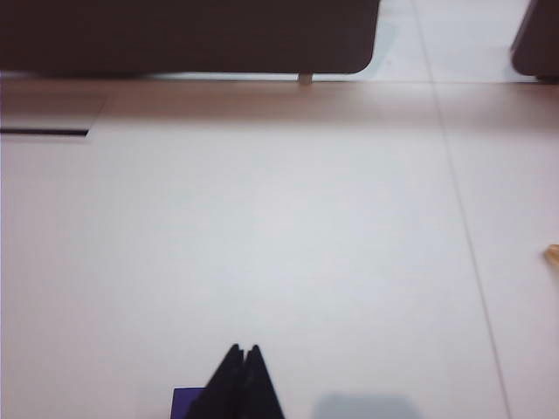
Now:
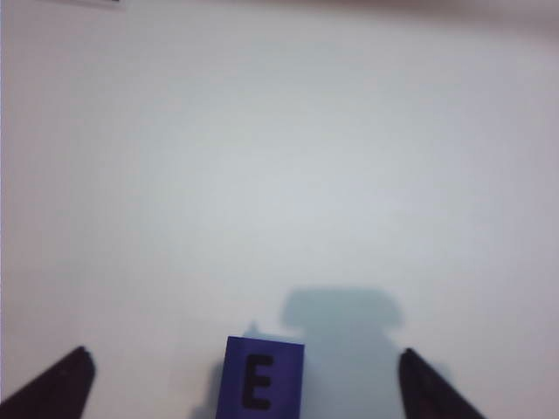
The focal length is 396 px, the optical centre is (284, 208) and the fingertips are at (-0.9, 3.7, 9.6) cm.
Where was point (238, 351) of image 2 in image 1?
[181, 399]
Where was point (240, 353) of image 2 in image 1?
[182, 400]
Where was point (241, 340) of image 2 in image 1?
[182, 389]
